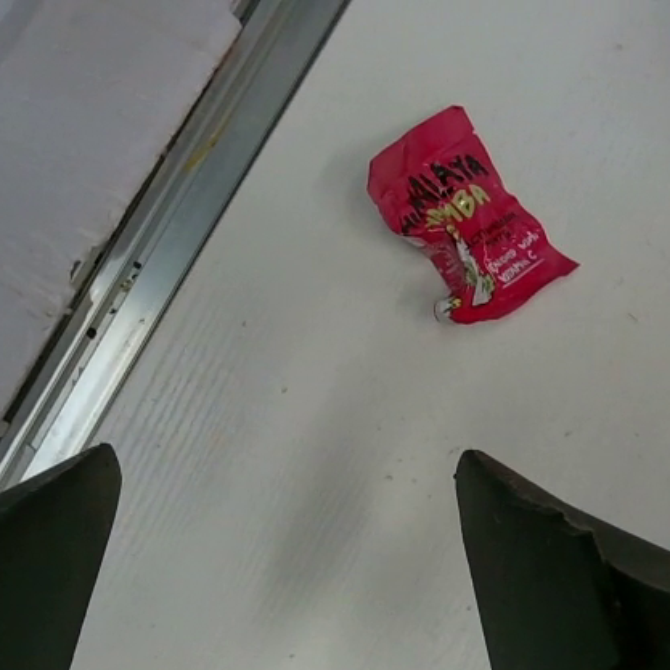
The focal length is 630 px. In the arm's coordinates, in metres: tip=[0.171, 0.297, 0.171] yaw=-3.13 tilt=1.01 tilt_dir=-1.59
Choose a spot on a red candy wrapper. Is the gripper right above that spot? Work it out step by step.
Red candy wrapper: pixel (437, 192)
Where the gripper would land: (283, 467)
Offset right in the image: about 0.074 m
Offset up in the image: about 0.135 m
Image right, in the arm's axes = (cos(yaw), sin(yaw)) = (cos(-3.13), sin(-3.13)) = (-1.000, -0.012)
Image up, in the arm's axes = (-sin(yaw), cos(yaw)) = (0.012, -1.000)
Move = offset right * image right + offset up * image up = 0.074 * (-1.000, -0.012) + 0.135 * (0.012, -1.000) = (-0.072, -0.136) m
Goal = tip + move = (0.171, 0.297) + (-0.072, -0.136) = (0.099, 0.161) m
Length of the move = sqrt((-0.072)^2 + (-0.136)^2) = 0.154 m
Lined up (within 0.02 m)? 0.154 >= 0.02, so no
